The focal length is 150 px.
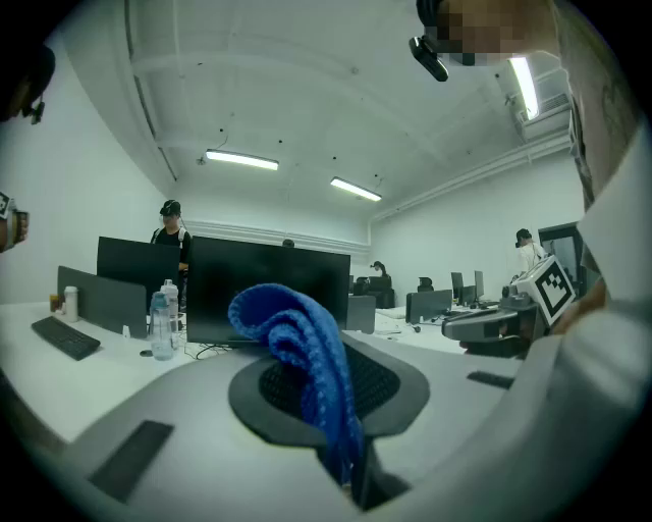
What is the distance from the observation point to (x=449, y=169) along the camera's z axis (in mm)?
2482

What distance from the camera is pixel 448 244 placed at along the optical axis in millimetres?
2567

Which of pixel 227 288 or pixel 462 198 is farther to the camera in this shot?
pixel 462 198

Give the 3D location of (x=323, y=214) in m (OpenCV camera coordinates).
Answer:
(-0.026, -1.146, 3.955)

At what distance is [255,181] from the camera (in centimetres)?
319.8

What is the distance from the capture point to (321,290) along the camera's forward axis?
0.61 meters

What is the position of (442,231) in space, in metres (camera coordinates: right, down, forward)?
(2.427, -0.537, 2.681)

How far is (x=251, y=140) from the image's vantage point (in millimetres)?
2177

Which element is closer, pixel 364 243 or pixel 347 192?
pixel 347 192

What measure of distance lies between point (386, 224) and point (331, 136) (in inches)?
104.68

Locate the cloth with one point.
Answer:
[295, 348]

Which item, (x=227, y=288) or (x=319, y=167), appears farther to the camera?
(x=319, y=167)

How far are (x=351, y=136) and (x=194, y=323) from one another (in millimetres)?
3024

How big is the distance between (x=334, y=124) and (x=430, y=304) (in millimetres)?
2749

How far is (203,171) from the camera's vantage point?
2.65 metres

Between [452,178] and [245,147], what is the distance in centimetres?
393.2

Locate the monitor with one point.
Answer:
(267, 264)

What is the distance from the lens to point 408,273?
3.35m

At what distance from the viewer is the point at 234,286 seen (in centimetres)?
47.9
